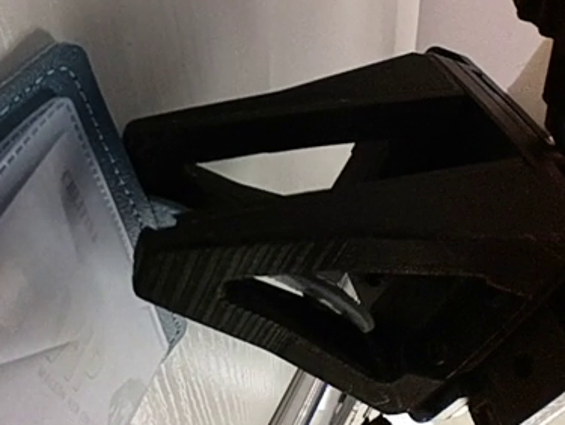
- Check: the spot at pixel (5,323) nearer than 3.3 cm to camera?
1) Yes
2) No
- 2) No
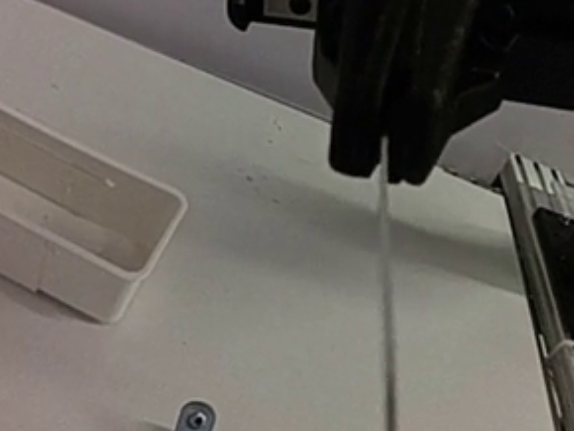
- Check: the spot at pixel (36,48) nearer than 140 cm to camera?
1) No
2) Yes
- 2) Yes
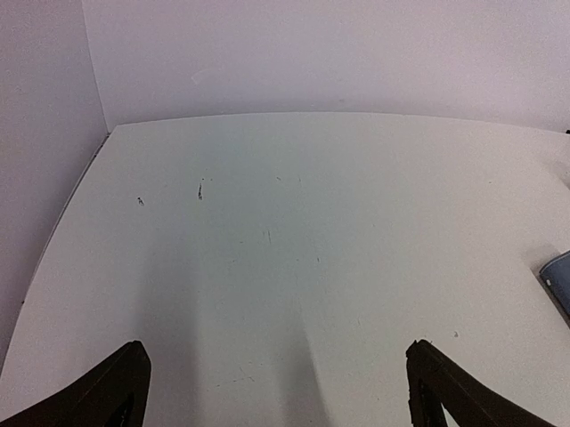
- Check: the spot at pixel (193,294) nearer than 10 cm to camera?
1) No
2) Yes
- 1) No
